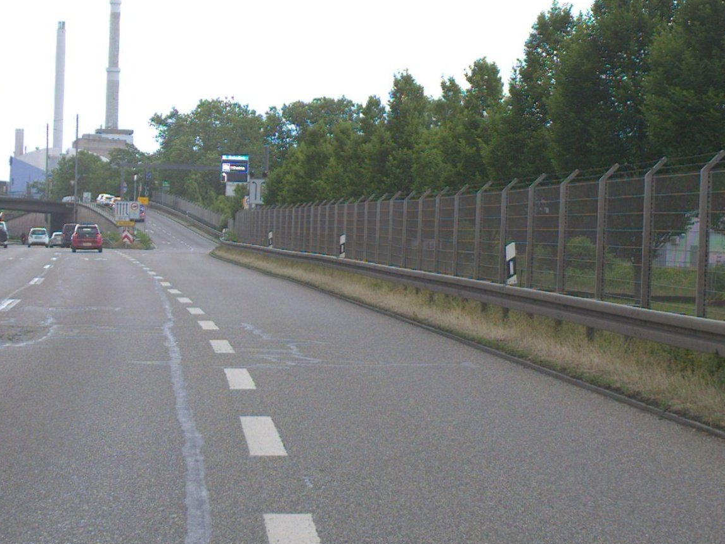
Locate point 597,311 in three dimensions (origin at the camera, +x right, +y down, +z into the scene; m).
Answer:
(2.63, 0.44, 24.50)

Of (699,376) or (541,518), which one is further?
(699,376)

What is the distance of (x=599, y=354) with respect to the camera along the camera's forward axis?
2354 cm

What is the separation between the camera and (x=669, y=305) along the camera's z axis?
2489cm

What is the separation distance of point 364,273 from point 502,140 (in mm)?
4763

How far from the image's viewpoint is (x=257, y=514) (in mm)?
11627

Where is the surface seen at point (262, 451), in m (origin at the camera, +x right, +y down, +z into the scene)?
(-0.69, 1.22, 14.84)

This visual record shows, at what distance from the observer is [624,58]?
37.9m

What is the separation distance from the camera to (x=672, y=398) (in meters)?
18.5

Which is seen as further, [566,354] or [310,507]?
[566,354]

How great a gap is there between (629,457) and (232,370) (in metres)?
9.03

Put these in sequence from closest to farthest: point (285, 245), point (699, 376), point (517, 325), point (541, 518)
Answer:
point (541, 518)
point (699, 376)
point (517, 325)
point (285, 245)

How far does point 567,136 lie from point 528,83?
25.5 feet

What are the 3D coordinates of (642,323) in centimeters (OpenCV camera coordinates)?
(284, 52, 2207)

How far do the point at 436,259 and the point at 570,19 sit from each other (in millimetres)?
6123

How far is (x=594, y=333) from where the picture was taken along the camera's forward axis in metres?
26.2

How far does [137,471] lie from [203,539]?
282 centimetres

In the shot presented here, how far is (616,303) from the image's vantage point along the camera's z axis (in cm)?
2535

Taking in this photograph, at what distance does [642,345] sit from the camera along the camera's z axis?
76.0 ft

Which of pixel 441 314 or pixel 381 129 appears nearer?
pixel 441 314

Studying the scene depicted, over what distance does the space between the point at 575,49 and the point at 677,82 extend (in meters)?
15.8

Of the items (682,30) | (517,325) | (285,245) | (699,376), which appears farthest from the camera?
(285,245)

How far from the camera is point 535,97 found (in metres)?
46.2
